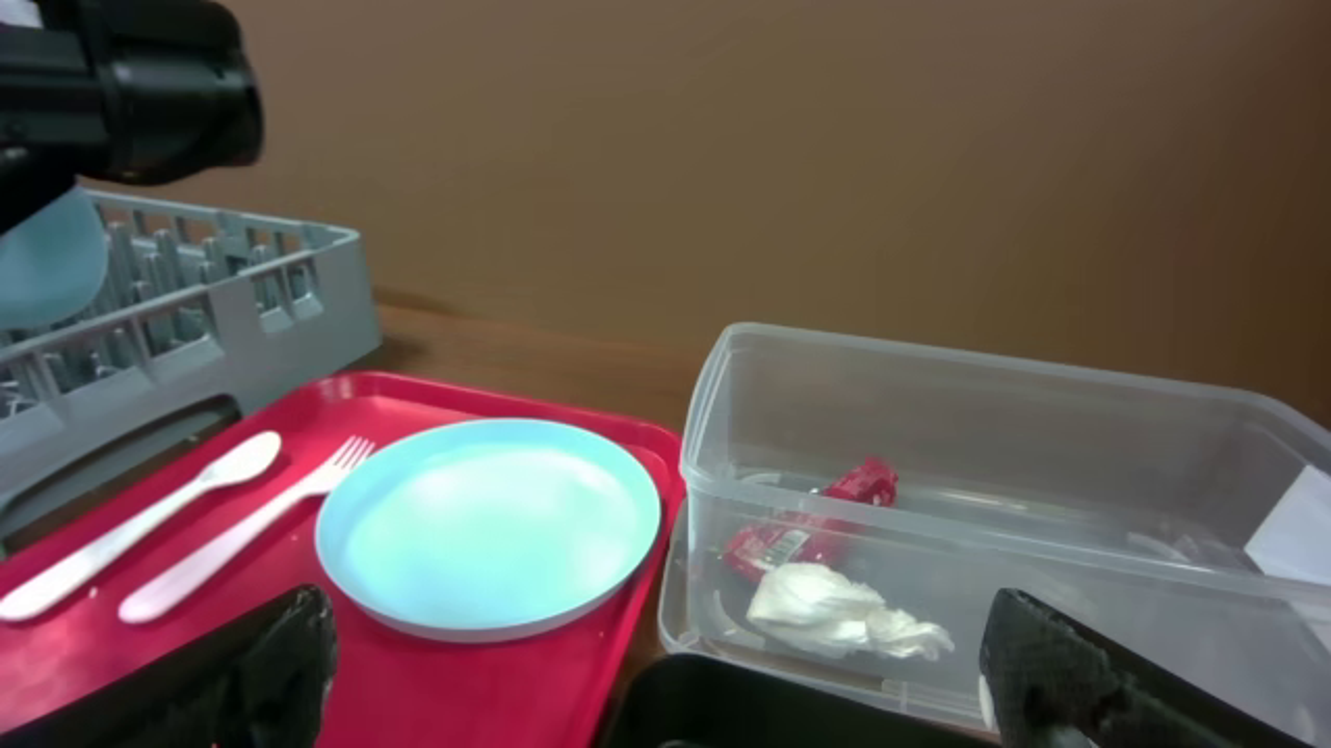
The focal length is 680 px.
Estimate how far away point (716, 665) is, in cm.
26.1
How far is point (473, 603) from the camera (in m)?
0.333
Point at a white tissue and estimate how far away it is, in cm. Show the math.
Pixel: (820, 611)
Edge pixels: (761, 584), (916, 655)
Size in pixels = sqrt((916 - 761)**2 + (655 - 584)**2) = 170 px
Actual size ~ 7.1 cm
Depth = focal length * actual size / size in pixels = 680 * 7.1 / 170 = 28.4 cm
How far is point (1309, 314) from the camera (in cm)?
50.9
